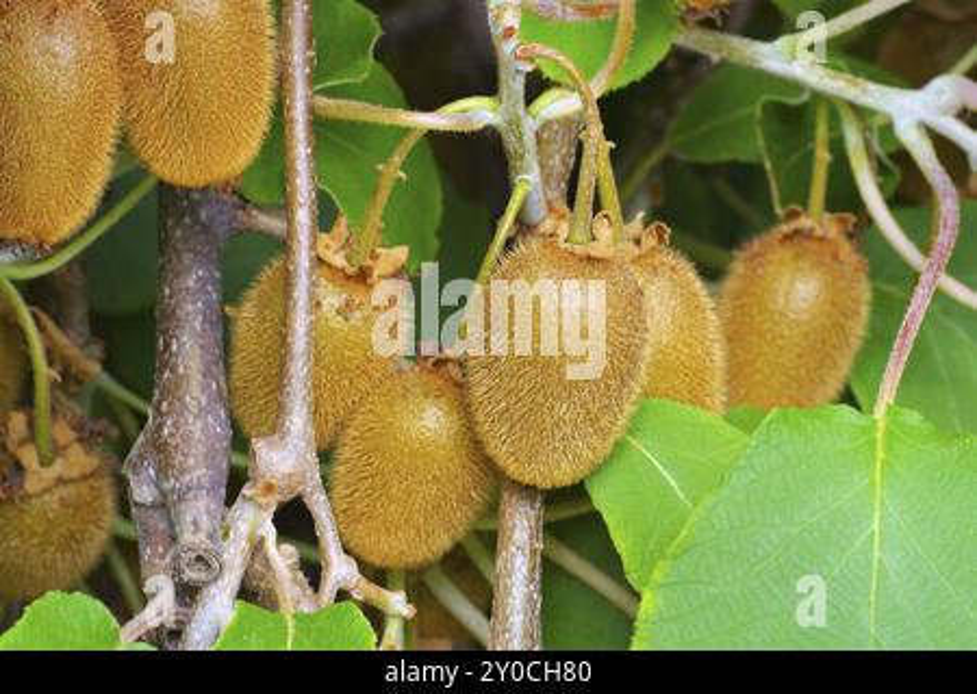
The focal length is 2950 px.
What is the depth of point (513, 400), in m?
0.772
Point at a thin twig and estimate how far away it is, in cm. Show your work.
Position in the image: (932, 265)
Edges: (882, 415), (928, 135)
Span in the image = √((928 - 882)² + (415 - 135)²) = 284 px
Actual span ≈ 8.0 cm
Depth = focal length × actual span / span in the image = 2950 × 8.0 / 284 = 83.1 cm
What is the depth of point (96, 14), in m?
0.750
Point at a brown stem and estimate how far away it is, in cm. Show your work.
Position in the image: (187, 395)
Edges: (179, 582), (196, 191)
Span in the image = √((196 - 179)² + (582 - 191)²) = 391 px
Actual span ≈ 11.0 cm
Depth = focal length × actual span / span in the image = 2950 × 11.0 / 391 = 83.0 cm
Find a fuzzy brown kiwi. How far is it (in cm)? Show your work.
Position in the image: (541, 382)
Edges: (533, 484), (582, 254)
Span in the image = √((582 - 533)² + (484 - 254)²) = 235 px
Actual span ≈ 6.2 cm
Depth = focal length × actual span / span in the image = 2950 × 6.2 / 235 = 77.8 cm
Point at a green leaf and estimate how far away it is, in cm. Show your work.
Position in the image: (361, 170)
Edges: (272, 129), (439, 207)
Span in the image = √((439 - 272)² + (207 - 129)²) = 184 px
Actual span ≈ 5.5 cm
Depth = focal length × actual span / span in the image = 2950 × 5.5 / 184 = 88.2 cm
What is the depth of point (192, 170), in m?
0.772
